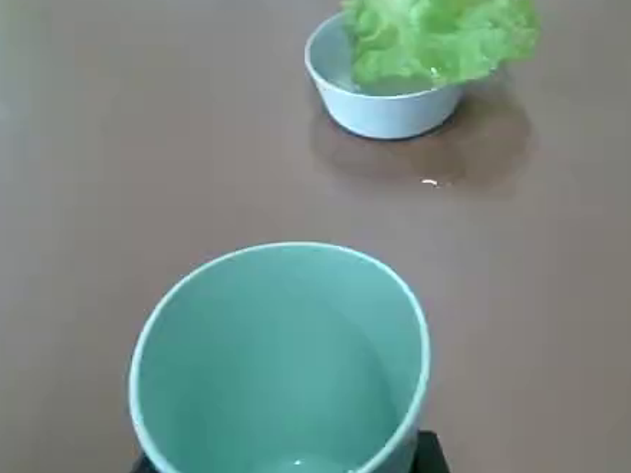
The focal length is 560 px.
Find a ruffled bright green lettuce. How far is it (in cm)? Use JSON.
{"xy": [421, 22], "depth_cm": 38.1}
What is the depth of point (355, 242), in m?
0.342
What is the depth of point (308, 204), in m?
0.365
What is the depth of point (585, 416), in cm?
26.2
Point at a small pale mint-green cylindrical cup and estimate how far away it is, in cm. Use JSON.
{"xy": [281, 370], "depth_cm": 16.6}
